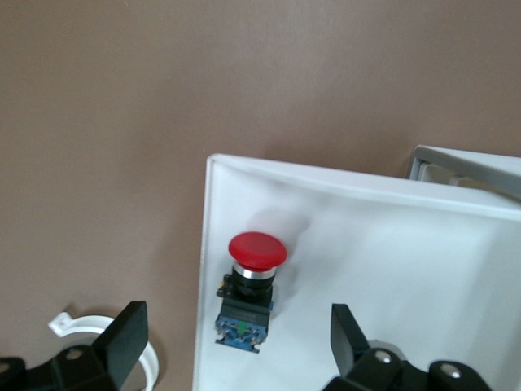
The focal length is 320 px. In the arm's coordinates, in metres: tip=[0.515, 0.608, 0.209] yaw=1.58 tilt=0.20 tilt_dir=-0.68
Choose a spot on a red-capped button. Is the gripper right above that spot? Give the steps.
Red-capped button: at (257, 252)
Where the gripper would land: (252, 273)
Error right in the picture ≈ 0.003 m
Error up in the picture ≈ 0.012 m
Picture right, in the arm's axes = (cos(yaw), sin(yaw)) = (cos(1.58), sin(1.58)) = (-0.009, 1.000)
Picture up, in the arm's axes = (-sin(yaw), cos(yaw)) = (-1.000, -0.009)
Move = error right * picture right + error up * picture up = 0.003 * (-0.009, 1.000) + 0.012 * (-1.000, -0.009) = (-0.012, 0.003) m
Target = tip + move = (0.515, 0.608) + (-0.012, 0.003) = (0.503, 0.611) m
Distance to move = sqrt((-0.012)^2 + 0.003^2) = 0.012 m
Lined up (within 0.02 m)? 0.012 < 0.02, so yes
